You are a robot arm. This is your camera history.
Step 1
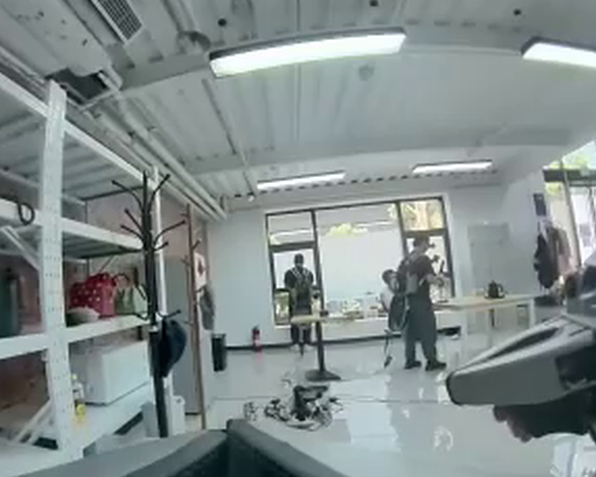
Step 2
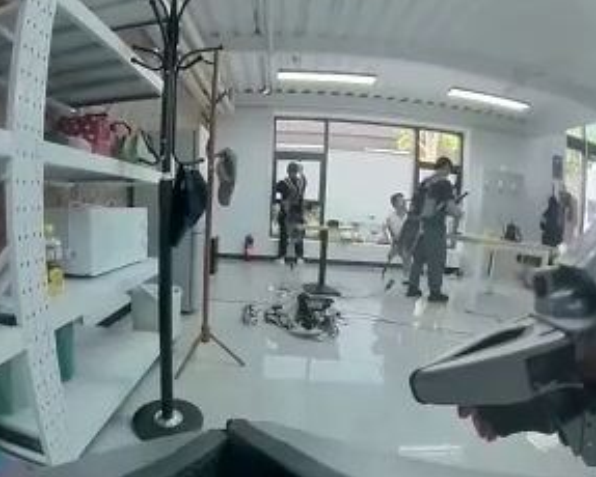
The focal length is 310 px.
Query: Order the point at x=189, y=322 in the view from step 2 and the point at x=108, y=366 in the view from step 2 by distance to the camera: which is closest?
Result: Of the point at x=189, y=322 in the view from step 2 and the point at x=108, y=366 in the view from step 2, nearest the camera position is the point at x=108, y=366 in the view from step 2.
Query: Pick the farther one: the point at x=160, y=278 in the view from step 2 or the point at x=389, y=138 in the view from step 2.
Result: Of the two, the point at x=160, y=278 in the view from step 2 and the point at x=389, y=138 in the view from step 2, the farther is the point at x=389, y=138 in the view from step 2.
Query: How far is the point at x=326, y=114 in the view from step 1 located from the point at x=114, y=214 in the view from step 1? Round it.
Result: The point at x=326, y=114 in the view from step 1 and the point at x=114, y=214 in the view from step 1 are 8 ft apart.
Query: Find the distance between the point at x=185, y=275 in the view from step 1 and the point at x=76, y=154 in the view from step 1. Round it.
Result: The Euclidean distance from the point at x=185, y=275 in the view from step 1 to the point at x=76, y=154 in the view from step 1 measures 5 ft.
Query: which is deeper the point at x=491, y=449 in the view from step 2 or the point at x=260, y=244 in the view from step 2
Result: Between the point at x=491, y=449 in the view from step 2 and the point at x=260, y=244 in the view from step 2, the greater distance from the camera belongs to the point at x=260, y=244 in the view from step 2.
